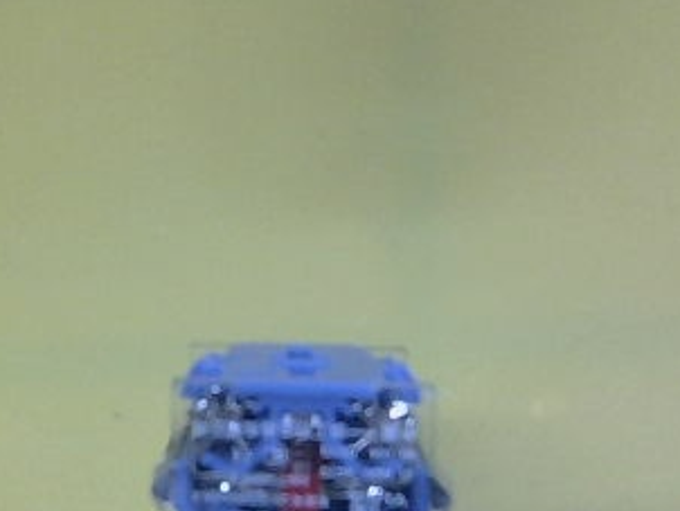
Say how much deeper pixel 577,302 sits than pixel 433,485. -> 103 millimetres.
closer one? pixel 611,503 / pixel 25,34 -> Pixel 25,34.
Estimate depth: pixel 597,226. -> 245 millimetres.
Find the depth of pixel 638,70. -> 240 millimetres.
